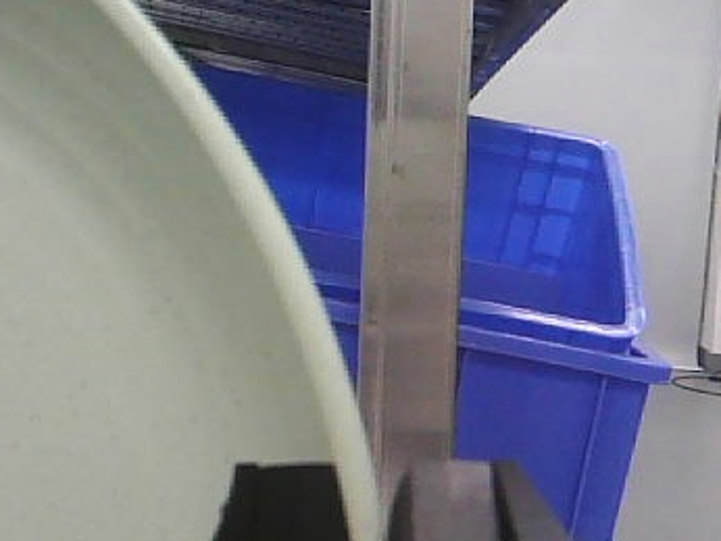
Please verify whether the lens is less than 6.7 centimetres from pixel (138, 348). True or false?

False

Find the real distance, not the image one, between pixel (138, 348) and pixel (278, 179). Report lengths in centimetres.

Straight line: 110.6 centimetres.

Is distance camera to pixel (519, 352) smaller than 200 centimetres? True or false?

True

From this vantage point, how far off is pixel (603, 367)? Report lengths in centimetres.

I'd say 74.2 centimetres.

